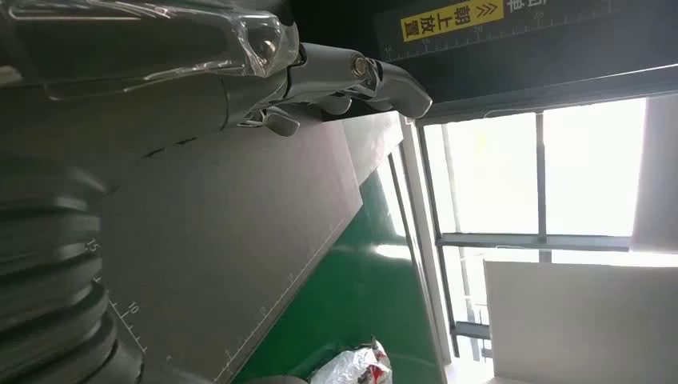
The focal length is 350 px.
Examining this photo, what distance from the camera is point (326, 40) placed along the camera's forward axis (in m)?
0.36

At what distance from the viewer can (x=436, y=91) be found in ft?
1.07
